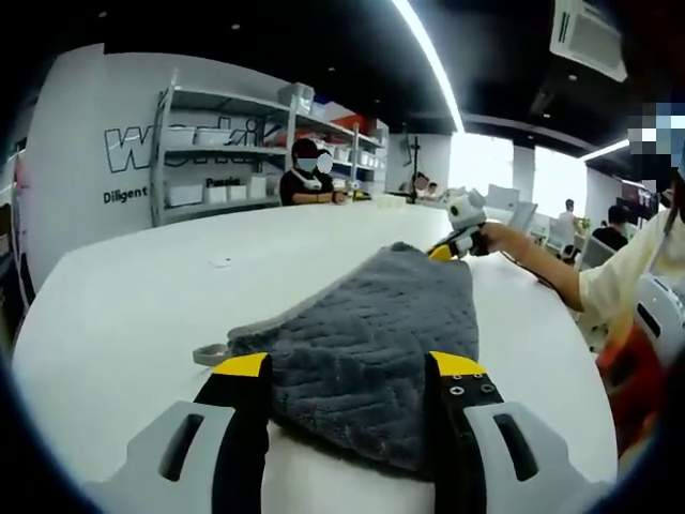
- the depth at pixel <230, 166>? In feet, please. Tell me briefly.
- It's about 7.9 ft away.
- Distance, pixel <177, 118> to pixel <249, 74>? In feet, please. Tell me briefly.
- Approximately 4.1 ft.
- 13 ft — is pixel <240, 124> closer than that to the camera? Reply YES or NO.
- YES
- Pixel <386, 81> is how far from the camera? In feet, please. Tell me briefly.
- 10.1 ft.
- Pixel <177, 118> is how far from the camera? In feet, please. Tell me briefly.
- Estimated at 5.2 ft.
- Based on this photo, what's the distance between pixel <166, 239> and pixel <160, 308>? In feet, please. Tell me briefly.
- roughly 1.4 ft
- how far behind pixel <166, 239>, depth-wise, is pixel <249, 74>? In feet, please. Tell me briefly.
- Estimated 5.4 ft.
